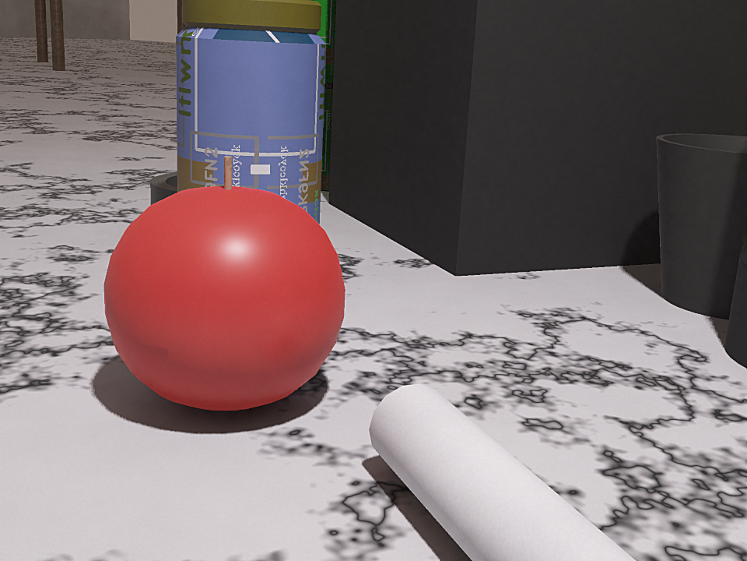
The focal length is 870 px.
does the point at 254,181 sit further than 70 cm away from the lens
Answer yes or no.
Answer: no
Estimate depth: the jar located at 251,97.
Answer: Around 40.8 cm.
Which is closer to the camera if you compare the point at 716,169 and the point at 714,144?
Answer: The nearer one is the point at 716,169.
